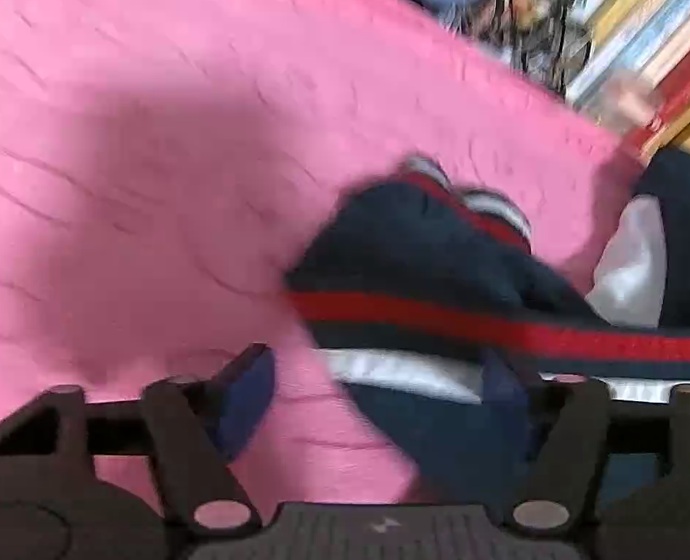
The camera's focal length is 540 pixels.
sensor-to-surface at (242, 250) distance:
18.9 centimeters.
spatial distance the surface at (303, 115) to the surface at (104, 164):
9.7 centimeters.
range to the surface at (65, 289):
15.1 centimeters.
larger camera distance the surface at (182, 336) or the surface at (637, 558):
The surface at (182, 336).
